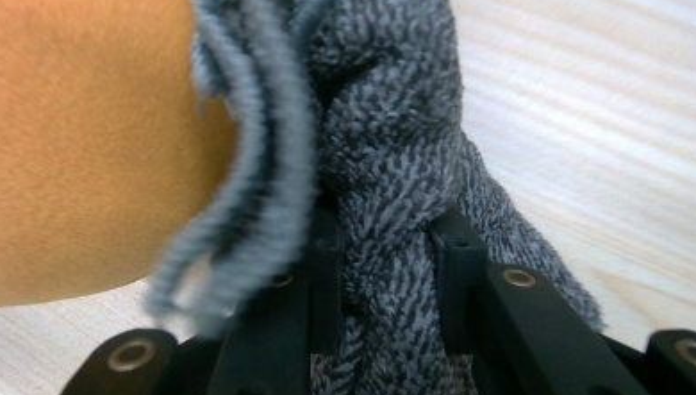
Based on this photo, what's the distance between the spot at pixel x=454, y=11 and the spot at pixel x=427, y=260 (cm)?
11.2
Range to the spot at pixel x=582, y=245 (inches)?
5.1
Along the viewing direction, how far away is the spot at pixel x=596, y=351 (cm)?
5.3
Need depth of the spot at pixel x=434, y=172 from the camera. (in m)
0.079
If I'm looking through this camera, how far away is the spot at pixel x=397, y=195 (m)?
0.077
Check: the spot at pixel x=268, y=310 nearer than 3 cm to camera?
no
